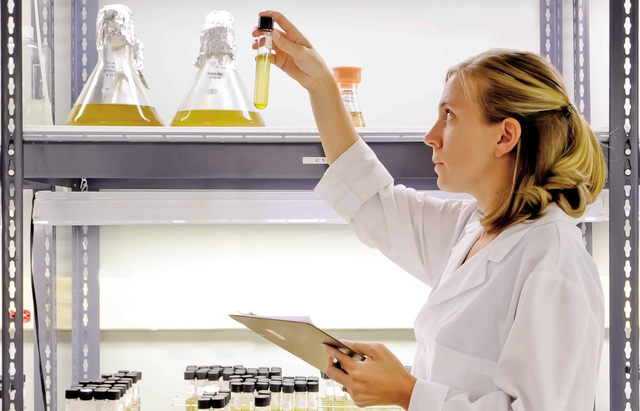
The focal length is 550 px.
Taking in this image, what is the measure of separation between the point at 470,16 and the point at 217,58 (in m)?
0.76

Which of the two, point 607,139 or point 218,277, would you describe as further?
point 218,277

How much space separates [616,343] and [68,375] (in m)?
1.40

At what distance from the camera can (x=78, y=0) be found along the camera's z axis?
1.52m

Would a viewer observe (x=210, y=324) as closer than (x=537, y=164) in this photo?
No

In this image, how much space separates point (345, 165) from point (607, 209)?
0.56 metres

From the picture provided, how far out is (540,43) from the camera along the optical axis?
158cm

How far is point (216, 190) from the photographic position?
1562mm

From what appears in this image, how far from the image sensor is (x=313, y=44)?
1.60 metres

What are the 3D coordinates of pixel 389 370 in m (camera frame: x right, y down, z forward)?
(0.12, 0.28, 0.93)

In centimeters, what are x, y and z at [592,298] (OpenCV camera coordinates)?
(42, 14, 85)

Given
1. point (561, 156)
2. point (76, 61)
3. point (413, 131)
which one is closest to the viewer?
point (561, 156)

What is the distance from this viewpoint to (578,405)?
84 centimetres

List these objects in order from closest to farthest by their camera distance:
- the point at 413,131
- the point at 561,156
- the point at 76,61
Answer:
1. the point at 561,156
2. the point at 413,131
3. the point at 76,61

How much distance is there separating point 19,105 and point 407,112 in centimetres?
98

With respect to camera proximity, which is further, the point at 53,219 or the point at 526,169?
the point at 53,219

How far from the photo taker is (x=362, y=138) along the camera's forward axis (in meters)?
1.21

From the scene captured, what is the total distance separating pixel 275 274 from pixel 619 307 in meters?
0.90

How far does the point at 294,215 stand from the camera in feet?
3.96

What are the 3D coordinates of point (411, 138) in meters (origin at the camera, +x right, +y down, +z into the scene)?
(0.19, -0.14, 1.17)

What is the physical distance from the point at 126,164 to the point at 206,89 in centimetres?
27

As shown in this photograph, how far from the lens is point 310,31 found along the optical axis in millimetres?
1587

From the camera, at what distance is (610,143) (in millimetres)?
1110
